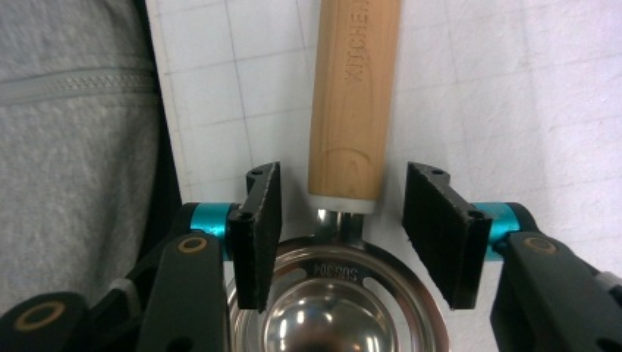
Between the spot at (x=247, y=285) and the spot at (x=333, y=107), the lens is nearest to the spot at (x=247, y=285).
In camera coordinates, the spot at (x=316, y=148) has a depth of 0.10 m.
In this photo, of the spot at (x=258, y=137) and the spot at (x=280, y=257), the one closer to the camera is the spot at (x=280, y=257).
The spot at (x=395, y=189) sits 0.11 m from the camera.
